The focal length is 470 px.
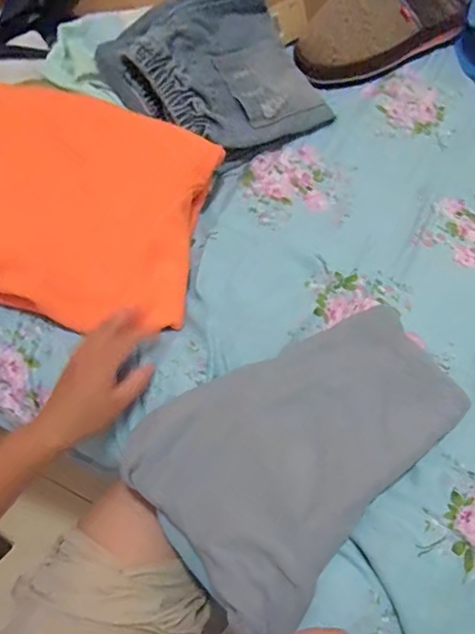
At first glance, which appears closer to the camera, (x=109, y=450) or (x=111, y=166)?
(x=109, y=450)

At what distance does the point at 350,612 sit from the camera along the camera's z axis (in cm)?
34.4

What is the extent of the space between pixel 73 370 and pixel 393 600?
34.1cm

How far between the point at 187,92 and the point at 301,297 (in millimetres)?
278

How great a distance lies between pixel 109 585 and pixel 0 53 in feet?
2.306

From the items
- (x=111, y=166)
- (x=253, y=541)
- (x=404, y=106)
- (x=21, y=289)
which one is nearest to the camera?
(x=253, y=541)

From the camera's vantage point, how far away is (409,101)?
700 mm

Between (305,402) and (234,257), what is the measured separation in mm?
212

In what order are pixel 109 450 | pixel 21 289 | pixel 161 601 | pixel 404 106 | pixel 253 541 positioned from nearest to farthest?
pixel 253 541 → pixel 161 601 → pixel 109 450 → pixel 21 289 → pixel 404 106

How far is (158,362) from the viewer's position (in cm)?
48.1

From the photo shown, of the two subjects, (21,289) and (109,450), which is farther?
(21,289)

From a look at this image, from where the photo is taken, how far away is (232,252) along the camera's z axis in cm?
56.1

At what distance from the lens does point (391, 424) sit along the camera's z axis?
40.1 cm

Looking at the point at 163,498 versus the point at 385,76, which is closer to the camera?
the point at 163,498

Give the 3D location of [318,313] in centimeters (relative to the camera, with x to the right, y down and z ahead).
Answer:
(9.0, -0.3, 52.8)

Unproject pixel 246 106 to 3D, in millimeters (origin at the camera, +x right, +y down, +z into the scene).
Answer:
(14, -264, 648)

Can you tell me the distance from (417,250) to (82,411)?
0.414 m

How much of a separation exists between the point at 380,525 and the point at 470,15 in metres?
0.751

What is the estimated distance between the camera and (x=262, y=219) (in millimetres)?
598

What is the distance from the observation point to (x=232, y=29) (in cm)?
65.7

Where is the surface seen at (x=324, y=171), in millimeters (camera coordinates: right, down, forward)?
(115, -187, 641)

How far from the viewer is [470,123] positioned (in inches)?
26.37

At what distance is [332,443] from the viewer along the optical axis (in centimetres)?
38.9
